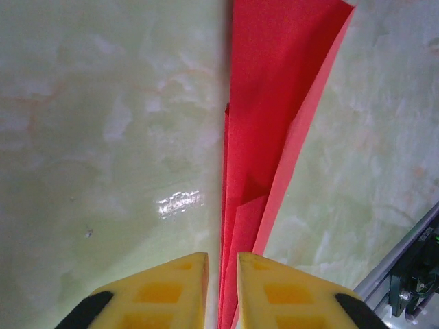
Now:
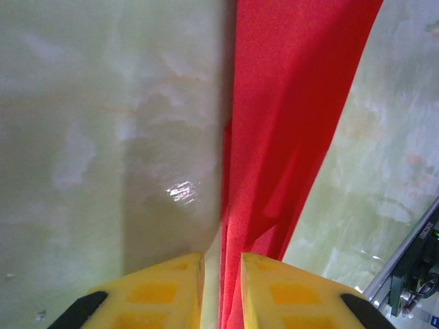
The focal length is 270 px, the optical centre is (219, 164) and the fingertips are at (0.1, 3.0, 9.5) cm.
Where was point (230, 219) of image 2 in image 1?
[228, 182]
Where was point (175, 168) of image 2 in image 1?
[187, 137]
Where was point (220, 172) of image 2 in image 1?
[221, 145]
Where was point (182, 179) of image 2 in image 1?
[192, 146]
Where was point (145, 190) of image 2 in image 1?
[163, 151]
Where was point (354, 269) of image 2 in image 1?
[347, 257]
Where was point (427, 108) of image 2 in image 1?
[416, 115]
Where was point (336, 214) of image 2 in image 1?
[326, 200]
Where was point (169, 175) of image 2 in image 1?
[182, 142]
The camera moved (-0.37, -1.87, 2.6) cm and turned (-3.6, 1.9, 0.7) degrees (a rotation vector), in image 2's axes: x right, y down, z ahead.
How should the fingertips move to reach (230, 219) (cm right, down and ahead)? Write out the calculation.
Match in image 1: (228, 182)
Lens distortion: small
Corrected for the turn = (228, 182) rotated by (3.6, -1.9, -0.7) degrees = (219, 165)
Disparity in y = 165 - 219 = -54 px
Pixels from centre = 165 - 164 = 1 px
Depth = (focal length × move down - pixels from centre × move ahead) / disparity = (270 × (-1.87) - 1 × 2.6) / (-54) = (-504.9 - 2.6) / (-54) = -507.5 / (-54) = 9.4 cm
Right of the camera = (x - centre x) × depth / focal length = (230 - 219) × 9.4 / 270 = 0.4 cm
Down from the camera = (y - centre y) × depth / focal length = (219 - 164) × 9.4 / 270 = 1.9 cm
Offset = (right, down, depth) - fingertips = (0.4, 1.9, 9.4) - (0.1, 3.0, 9.5) = (0.3, -1.1, -0.1) cm
Between the fingers? yes
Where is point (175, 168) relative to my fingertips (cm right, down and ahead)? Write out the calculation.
Match in image 1: (187, 137)
Lens distortion: small
Corrected for the turn = (187, 137) rotated by (3.6, -1.9, -0.7) degrees = (177, 120)
Disparity in y = 120 - 168 = -48 px
Pixels from centre = 120 - 164 = -44 px
Depth = (focal length × move down - pixels from centre × move ahead) / disparity = (270 × (-1.87) - (-44) × 2.6) / (-48) = (-504.9 - (-114.4)) / (-48) = -390.5 / (-48) = 8.1 cm
Right of the camera = (x - centre x) × depth / focal length = (175 - 219) × 8.1 / 270 = -1.3 cm
Down from the camera = (y - centre y) × depth / focal length = (168 - 164) × 8.1 / 270 = 0.1 cm
Offset = (right, down, depth) - fingertips = (-1.3, 0.1, 8.1) - (0.1, 3.0, 9.5) = (-1.4, -2.9, -1.4) cm
Between the fingers? no
